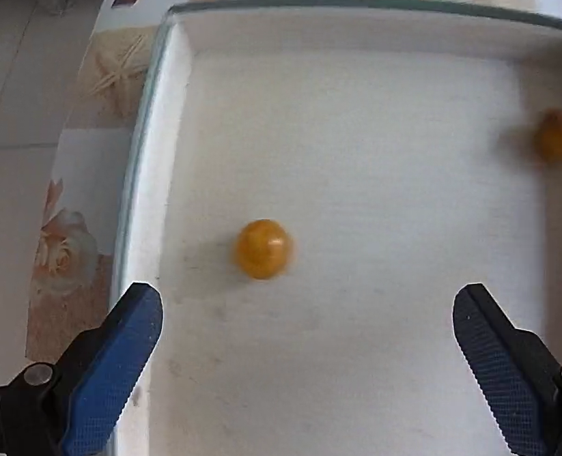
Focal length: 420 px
Q1. Is the distance from the camera to the yellow-orange tomato near (262, 248) smaller than the distance from the camera to point (102, 64)? Reply YES or NO.
A1. YES.

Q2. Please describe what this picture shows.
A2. The picture shows a white, shallow tray holding a small round orange object near its centre and another partly visible at the right edge, with two dark gripper fingers with ribbed pads in the foreground.

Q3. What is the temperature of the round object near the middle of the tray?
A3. The temperature of the object cannot be determined from the photo.

Q4. Give the 3D distance separating the yellow-orange tomato near (262, 248) and point (276, 426).
A4. Roughly 0.075 m.

Q5. Between point (49, 200) and the white tray near (371, 29), which is nearer the lens?
A5. The white tray near (371, 29).

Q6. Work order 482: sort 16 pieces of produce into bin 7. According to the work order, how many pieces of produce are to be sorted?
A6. The work order specifies 16 pieces of produce.

Q7. Answer this for the image: point (273, 80) closer to the camera than the point near (557, 136)? Reply YES or NO.
A7. NO.

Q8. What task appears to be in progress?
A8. Picking up small round objects from a tray.

